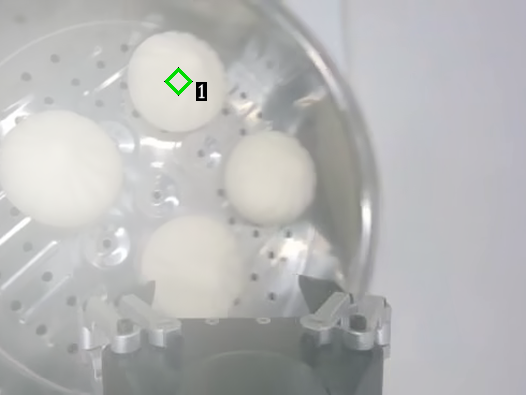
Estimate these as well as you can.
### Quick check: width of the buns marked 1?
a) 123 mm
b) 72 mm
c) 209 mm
b)

